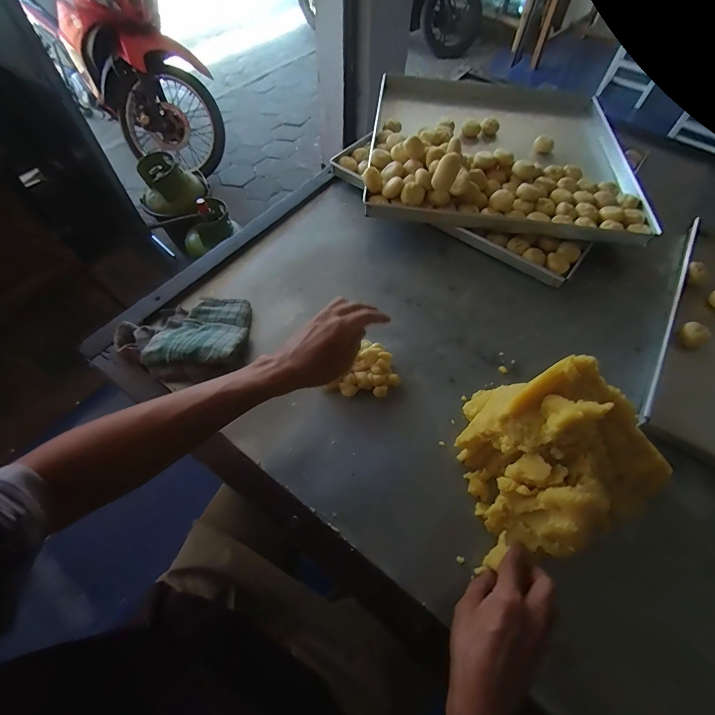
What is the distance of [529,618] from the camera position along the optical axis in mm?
321

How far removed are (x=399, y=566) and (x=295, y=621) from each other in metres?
0.175

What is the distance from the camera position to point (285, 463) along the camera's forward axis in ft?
1.498

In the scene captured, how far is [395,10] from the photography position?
1393 millimetres

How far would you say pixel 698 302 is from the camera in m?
0.603

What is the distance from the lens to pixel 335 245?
65.6cm

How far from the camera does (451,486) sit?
1.484 ft

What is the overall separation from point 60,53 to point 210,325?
92.90 inches

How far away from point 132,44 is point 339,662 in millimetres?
2358

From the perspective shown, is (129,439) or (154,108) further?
(154,108)

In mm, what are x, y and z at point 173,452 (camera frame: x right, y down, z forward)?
(-182, 94, 359)

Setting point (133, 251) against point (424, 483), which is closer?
point (424, 483)

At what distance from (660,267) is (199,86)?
2.275 m

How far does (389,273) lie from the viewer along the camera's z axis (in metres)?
0.624

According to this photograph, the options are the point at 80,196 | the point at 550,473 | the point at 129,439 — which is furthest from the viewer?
the point at 80,196

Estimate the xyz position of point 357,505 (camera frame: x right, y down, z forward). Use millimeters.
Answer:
(0, 179, 439)

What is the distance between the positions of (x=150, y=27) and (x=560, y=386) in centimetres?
223.3

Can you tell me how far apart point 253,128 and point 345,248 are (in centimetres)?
209.7

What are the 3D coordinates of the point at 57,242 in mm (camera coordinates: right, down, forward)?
(-1171, -447, 1418)

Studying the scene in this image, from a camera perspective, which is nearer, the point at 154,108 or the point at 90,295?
the point at 90,295

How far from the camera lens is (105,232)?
4.871 ft

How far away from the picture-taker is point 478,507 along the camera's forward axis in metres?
0.440

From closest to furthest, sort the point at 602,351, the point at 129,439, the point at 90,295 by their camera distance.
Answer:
the point at 129,439 < the point at 602,351 < the point at 90,295
